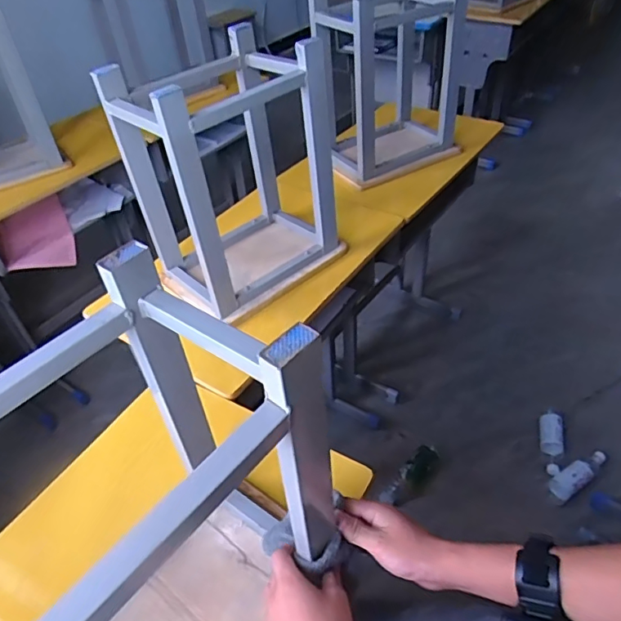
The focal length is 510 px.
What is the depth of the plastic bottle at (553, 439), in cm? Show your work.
Edges: (550, 410), (553, 476)
Physical size ≈ 20.0 cm
Apparent size = √((553 − 550)² + (476 − 410)²) = 66 px
Depth = focal length × physical size / apparent size = 510 × 20.0 / 66 = 154.5 cm
